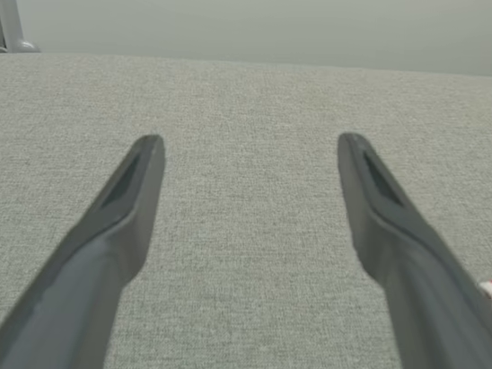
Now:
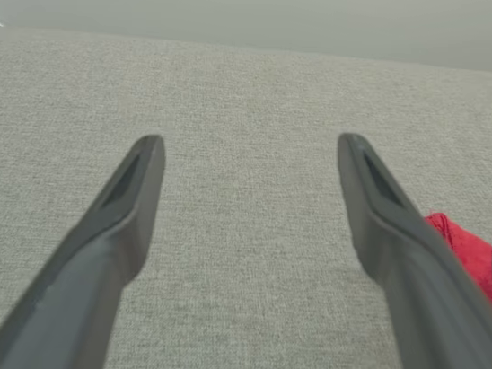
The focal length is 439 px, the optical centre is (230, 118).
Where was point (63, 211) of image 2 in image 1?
hidden
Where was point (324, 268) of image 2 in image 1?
hidden
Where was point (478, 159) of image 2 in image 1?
out of view
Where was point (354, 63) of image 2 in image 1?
[398, 79]
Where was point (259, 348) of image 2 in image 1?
out of view
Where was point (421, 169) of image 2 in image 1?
[487, 201]
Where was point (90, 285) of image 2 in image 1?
on the gripper
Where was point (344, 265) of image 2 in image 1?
hidden
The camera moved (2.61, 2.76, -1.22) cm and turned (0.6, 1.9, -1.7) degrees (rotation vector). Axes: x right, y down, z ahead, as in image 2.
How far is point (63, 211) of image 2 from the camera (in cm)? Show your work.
Match in image 1: hidden, so can't triangulate
Depth ≈ 24.1 cm
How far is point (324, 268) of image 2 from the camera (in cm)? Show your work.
Match in image 1: hidden, so can't triangulate
Depth ≈ 23.0 cm
